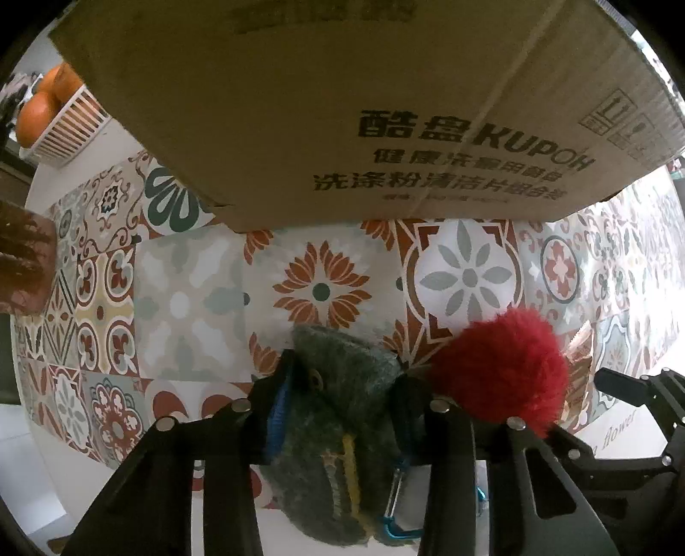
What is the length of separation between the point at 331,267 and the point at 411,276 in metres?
0.048

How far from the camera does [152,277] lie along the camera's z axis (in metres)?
0.153

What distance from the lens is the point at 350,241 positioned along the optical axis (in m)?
0.155

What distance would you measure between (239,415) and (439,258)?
137mm

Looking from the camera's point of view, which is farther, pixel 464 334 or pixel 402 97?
pixel 464 334

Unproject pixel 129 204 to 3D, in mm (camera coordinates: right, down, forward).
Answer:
(-175, -73, 159)

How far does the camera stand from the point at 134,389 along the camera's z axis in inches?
5.67

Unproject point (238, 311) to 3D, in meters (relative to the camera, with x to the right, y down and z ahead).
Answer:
(-0.061, 0.012, 0.151)

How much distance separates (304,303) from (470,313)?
0.337 feet

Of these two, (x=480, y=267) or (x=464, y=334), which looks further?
(x=480, y=267)

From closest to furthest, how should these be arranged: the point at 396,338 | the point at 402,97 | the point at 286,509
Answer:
the point at 402,97, the point at 286,509, the point at 396,338

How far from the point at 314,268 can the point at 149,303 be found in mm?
121

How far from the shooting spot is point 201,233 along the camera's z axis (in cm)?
15.6

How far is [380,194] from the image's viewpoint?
113 millimetres

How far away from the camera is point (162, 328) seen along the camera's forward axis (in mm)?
149

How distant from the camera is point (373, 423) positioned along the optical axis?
0.092 meters

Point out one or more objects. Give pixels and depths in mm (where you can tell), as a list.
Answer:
- blue carabiner [396, 530]
- cardboard box [364, 107]: 56 mm
- dark green felt pouch [338, 427]: 93 mm
- red pompom [501, 372]: 92 mm

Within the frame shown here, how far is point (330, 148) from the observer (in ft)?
0.247
